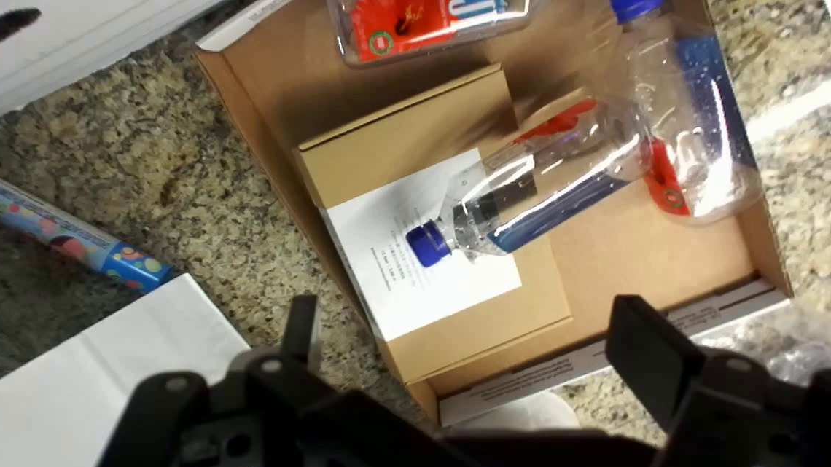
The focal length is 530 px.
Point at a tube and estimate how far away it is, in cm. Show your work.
Location: (47, 219)
Opposite edges: (36, 239), (53, 206)
Span in pixels = √((53 - 36)² + (239 - 206)²) = 37 px
True span ≈ 3.3 cm
Depth = focal length × true span / span in pixels = 530 × 3.3 / 37 = 47.3 cm
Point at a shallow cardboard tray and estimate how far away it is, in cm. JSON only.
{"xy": [634, 244], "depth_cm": 46.0}
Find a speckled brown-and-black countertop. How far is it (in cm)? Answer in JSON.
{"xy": [219, 204], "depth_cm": 48.8}
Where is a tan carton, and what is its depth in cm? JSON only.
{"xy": [415, 138], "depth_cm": 41.0}
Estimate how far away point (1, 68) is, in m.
0.32
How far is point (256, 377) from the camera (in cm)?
11.2
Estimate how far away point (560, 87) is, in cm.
41.9
